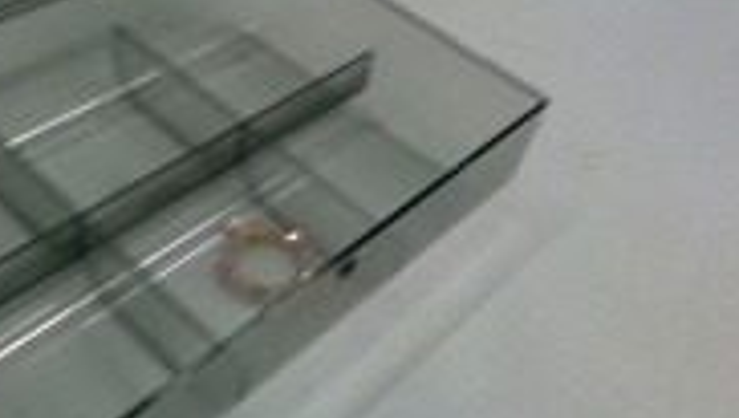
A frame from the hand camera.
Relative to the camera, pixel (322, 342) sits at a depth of 0.240 meters.
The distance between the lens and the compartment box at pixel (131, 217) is 0.243 meters.
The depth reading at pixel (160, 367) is 0.223 meters.
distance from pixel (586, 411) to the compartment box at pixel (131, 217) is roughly 0.135 meters
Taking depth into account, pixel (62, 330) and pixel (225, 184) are 0.068 meters apart.
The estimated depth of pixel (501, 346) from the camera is 0.253 meters.
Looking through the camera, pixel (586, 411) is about 0.245 meters away.
